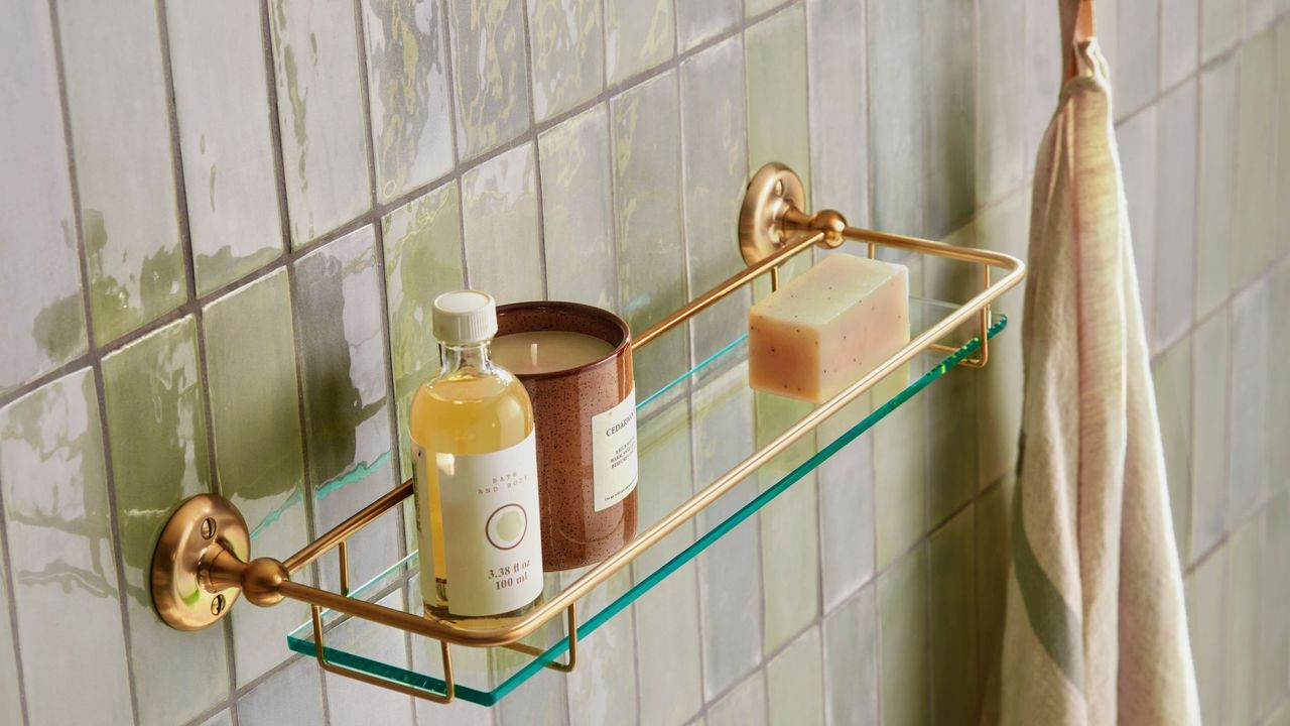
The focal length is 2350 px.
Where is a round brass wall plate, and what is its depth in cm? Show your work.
Position in the image: (187, 560)
Edges: (177, 628), (215, 496)
Span in pixels = sqrt((215 - 177)**2 + (628 - 496)**2) = 137 px
Actual span ~ 5.0 cm
Depth = focal length * actual span / span in pixels = 2350 * 5.0 / 137 = 85.8 cm
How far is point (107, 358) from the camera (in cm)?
81.2
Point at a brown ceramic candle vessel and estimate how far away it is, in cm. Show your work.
Position in the image: (576, 431)
Edges: (569, 304), (588, 565)
Span in pixels = sqrt((588 - 569)**2 + (565 - 304)**2) = 262 px
Actual span ~ 9.9 cm
Depth = focal length * actual span / span in pixels = 2350 * 9.9 / 262 = 88.8 cm
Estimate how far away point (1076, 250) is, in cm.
125.5
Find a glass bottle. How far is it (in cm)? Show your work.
Position in the image: (474, 474)
Edges: (464, 290), (484, 624)
Span in pixels = sqrt((484 - 464)**2 + (624 - 290)**2) = 335 px
Actual span ~ 12.0 cm
Depth = focal length * actual span / span in pixels = 2350 * 12.0 / 335 = 84.2 cm
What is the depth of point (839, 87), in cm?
115.2
